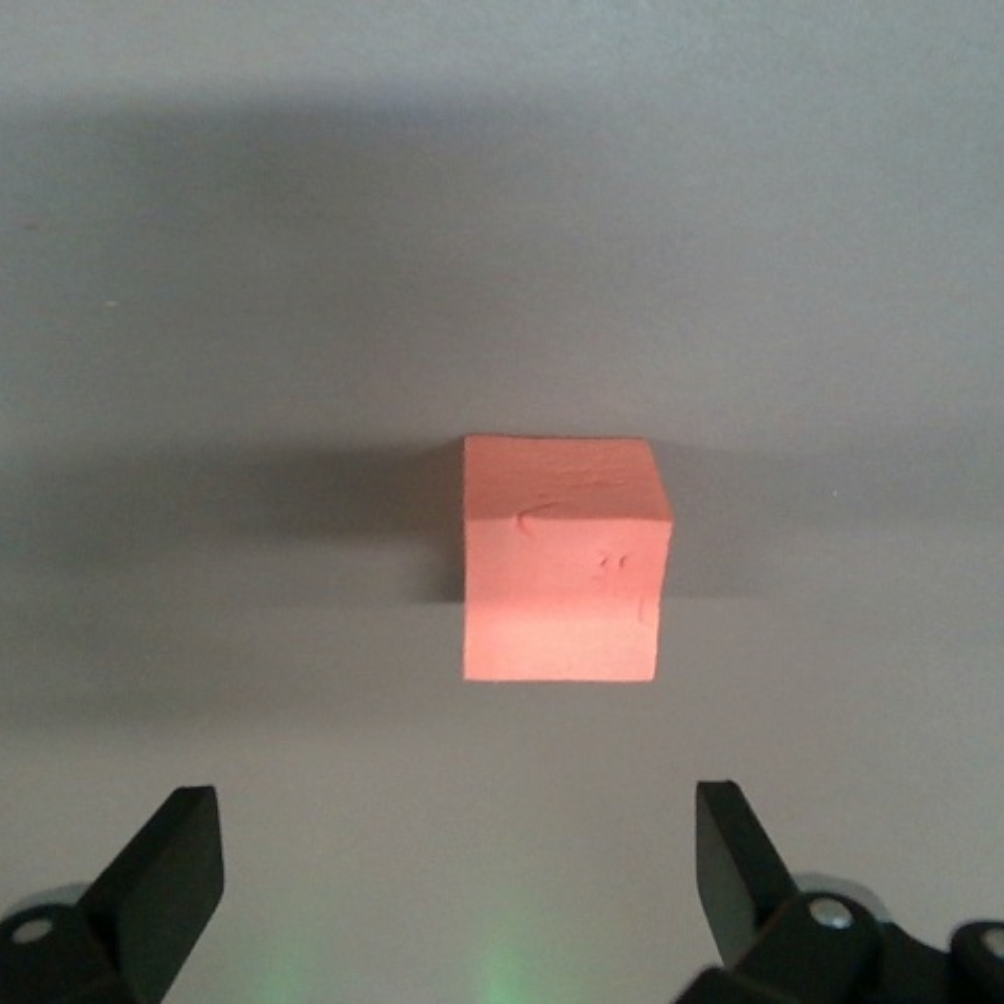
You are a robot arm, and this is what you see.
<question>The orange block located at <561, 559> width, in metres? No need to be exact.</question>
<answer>0.06 metres</answer>
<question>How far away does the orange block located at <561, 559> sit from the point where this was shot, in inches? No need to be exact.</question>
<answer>10 inches</answer>
